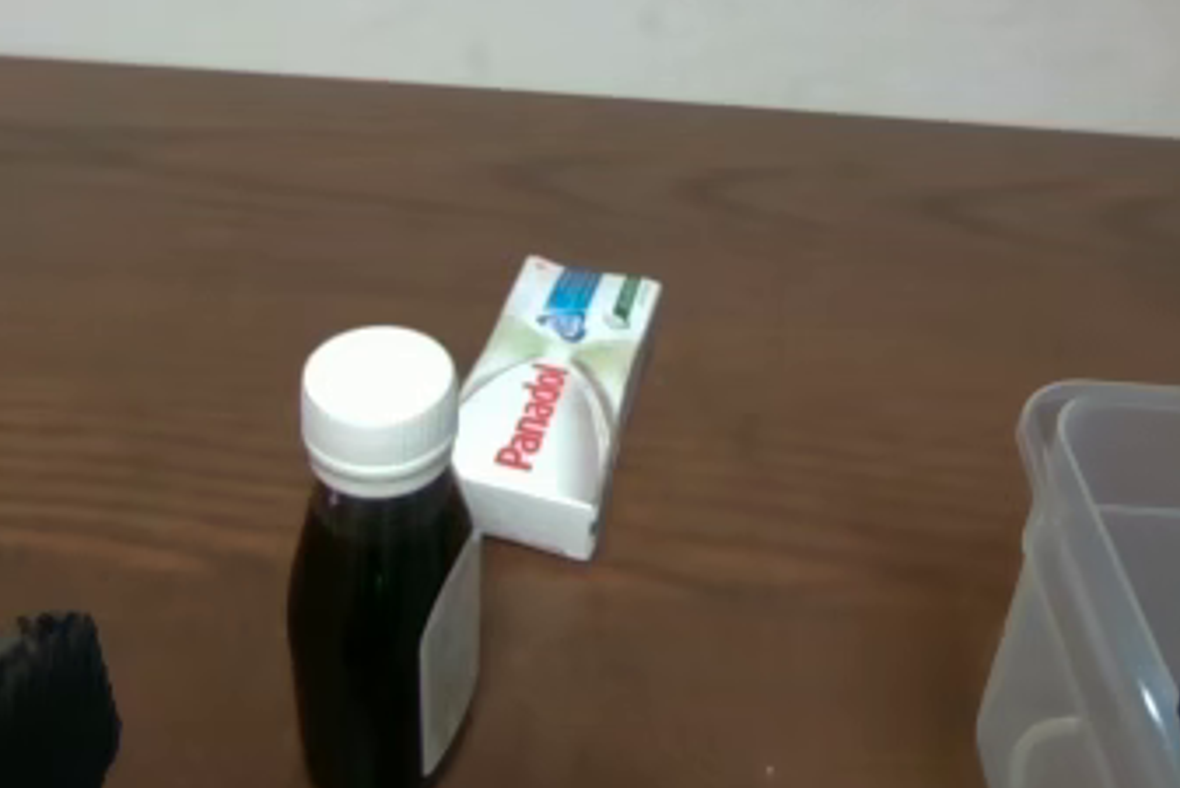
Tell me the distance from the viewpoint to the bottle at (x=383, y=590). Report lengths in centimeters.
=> 22.3 cm
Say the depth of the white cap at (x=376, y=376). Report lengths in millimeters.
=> 218 mm
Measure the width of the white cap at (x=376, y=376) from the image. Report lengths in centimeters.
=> 2.9 cm
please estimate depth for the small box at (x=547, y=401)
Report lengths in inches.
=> 13.6 in
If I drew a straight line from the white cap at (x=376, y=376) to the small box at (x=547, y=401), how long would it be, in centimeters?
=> 13.2 cm
